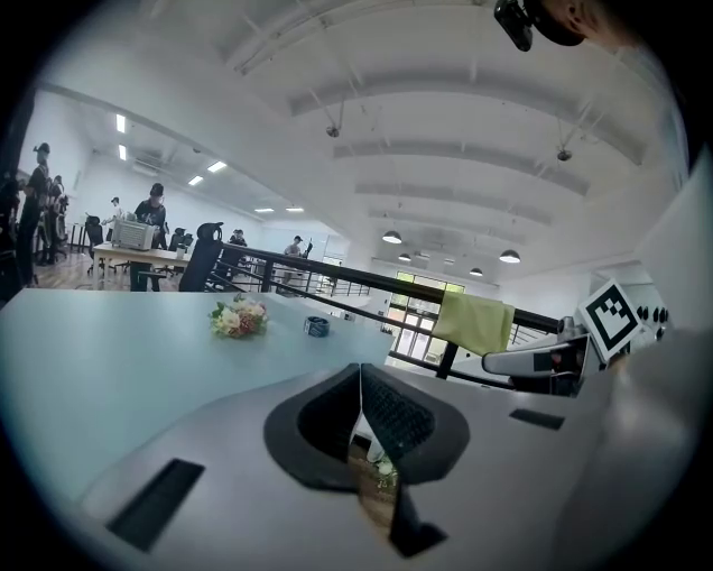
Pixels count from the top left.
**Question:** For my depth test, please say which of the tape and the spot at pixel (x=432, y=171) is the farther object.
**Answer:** The spot at pixel (x=432, y=171)

